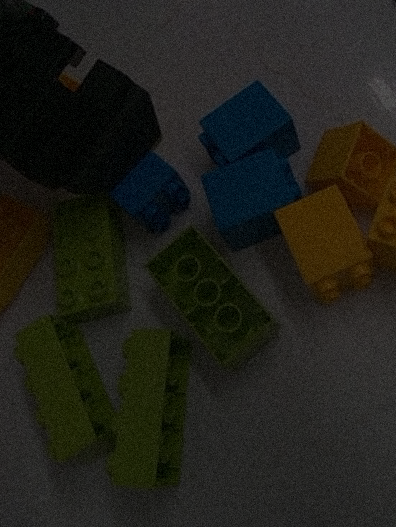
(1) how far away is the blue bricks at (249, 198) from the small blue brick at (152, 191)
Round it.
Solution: ~5 cm
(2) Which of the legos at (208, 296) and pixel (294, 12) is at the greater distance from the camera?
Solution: pixel (294, 12)
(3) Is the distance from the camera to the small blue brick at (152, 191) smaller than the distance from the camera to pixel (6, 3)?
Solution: no
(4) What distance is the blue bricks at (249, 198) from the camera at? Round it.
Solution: ~26 cm
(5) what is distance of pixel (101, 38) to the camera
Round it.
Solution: ~37 cm
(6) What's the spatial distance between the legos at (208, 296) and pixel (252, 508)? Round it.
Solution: ~9 cm
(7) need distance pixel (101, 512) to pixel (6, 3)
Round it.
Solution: ~23 cm
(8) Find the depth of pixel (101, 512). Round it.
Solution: ~27 cm
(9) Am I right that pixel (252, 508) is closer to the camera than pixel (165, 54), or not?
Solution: yes
